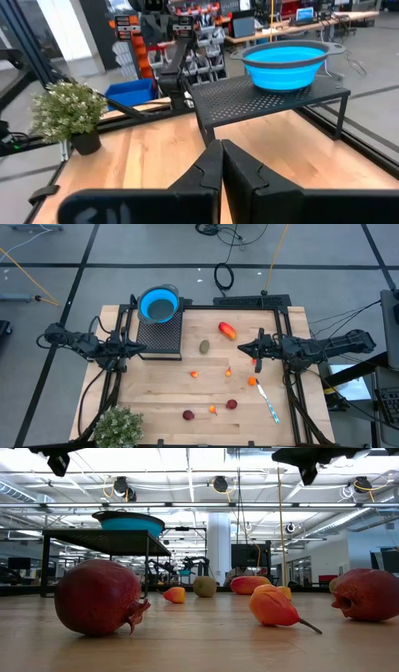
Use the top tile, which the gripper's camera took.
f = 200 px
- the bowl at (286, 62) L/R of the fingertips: right
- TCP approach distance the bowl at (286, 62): 12.0 in
